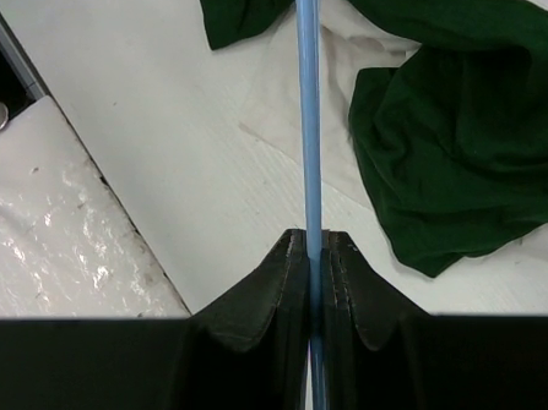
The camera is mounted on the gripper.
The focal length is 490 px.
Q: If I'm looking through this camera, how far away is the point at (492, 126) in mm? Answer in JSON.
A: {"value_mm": 293}
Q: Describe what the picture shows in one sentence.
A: A black gripper is seen from above with a long, thin blue object running between its fingers, over a white surface with dark green and white cloth on it and clear plastic wrapping at the left.
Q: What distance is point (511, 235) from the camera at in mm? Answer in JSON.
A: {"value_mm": 312}
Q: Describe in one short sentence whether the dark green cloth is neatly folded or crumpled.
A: The dark green cloth is crumpled.
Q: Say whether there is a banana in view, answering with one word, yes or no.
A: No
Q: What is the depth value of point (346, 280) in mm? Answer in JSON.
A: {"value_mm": 98}
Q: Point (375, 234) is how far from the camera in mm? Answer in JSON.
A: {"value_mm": 364}
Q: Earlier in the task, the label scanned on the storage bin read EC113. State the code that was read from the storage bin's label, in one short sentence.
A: The storage bin's label read EC113.
